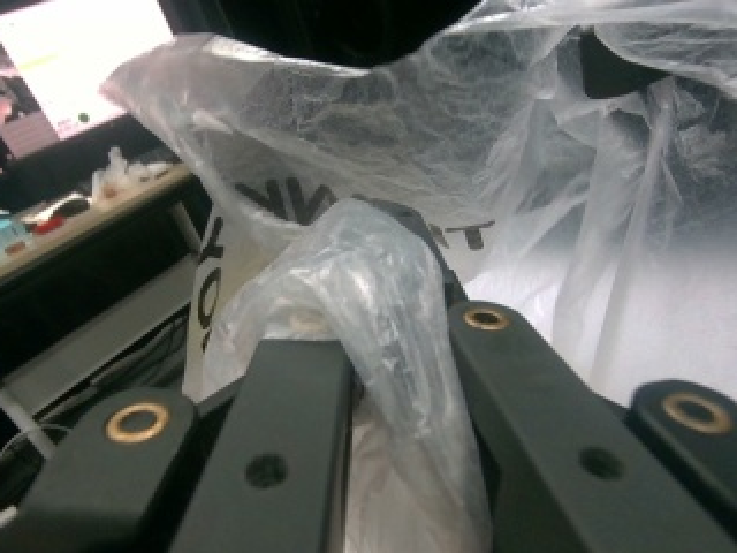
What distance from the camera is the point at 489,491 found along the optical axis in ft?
0.236

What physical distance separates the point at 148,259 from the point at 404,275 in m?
1.772

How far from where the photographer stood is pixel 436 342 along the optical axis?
8.1cm

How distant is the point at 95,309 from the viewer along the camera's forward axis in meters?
1.562

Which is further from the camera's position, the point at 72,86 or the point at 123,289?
the point at 123,289

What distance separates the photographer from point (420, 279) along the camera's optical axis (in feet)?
0.286

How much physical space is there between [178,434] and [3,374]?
5.478 ft

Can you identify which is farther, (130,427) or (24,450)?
(24,450)

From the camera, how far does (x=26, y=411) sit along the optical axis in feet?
4.575

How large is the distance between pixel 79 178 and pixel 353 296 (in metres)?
1.643

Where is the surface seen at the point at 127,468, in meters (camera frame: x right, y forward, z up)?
(-0.027, 0.054, -0.021)

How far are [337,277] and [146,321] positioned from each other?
70.13 inches

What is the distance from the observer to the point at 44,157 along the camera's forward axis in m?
1.370

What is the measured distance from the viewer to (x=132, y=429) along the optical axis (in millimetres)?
60

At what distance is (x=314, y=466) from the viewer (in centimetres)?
5.4

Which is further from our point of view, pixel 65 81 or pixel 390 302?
pixel 65 81

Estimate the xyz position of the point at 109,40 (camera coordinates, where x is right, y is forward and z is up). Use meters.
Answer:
(-0.751, 1.404, 0.684)
